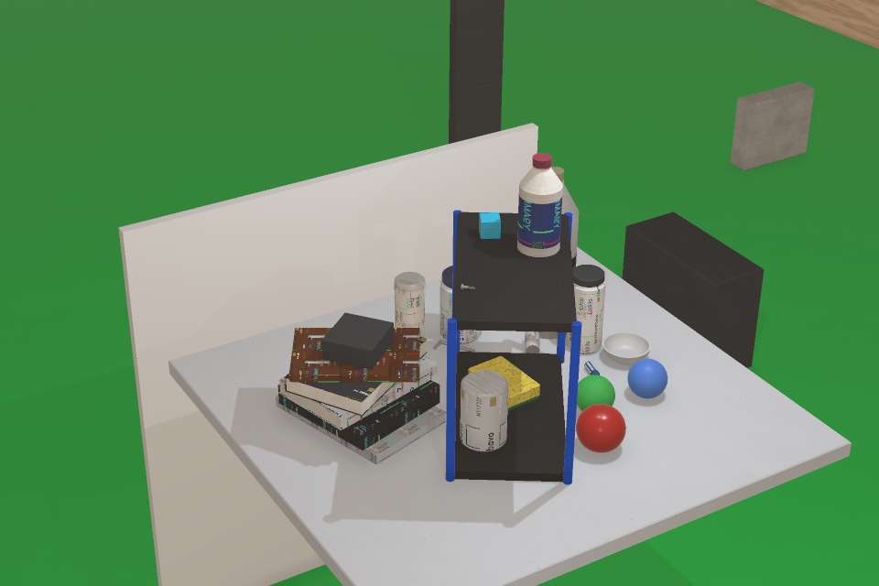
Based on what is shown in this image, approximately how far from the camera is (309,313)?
2997 mm

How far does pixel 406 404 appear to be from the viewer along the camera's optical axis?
2488 mm

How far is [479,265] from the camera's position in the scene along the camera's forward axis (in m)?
2.407

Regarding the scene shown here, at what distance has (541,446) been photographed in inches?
96.94

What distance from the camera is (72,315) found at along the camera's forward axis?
4.191 m

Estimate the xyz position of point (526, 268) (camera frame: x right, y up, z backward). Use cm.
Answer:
(13.5, 3.7, -240.0)

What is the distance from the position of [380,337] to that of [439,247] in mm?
655

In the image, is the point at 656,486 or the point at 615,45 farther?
the point at 615,45

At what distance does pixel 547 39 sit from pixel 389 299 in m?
3.260

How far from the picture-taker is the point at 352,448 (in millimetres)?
2473

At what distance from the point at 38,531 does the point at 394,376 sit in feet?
4.327

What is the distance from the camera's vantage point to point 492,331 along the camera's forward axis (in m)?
2.785

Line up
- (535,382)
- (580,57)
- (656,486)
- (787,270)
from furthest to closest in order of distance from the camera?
1. (580,57)
2. (787,270)
3. (535,382)
4. (656,486)

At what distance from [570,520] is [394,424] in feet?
1.102

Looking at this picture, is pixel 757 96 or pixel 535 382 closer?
pixel 535 382

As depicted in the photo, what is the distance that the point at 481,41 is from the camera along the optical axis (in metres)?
4.505

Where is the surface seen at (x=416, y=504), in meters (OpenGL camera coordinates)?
(-0.035, -0.320, -2.360)
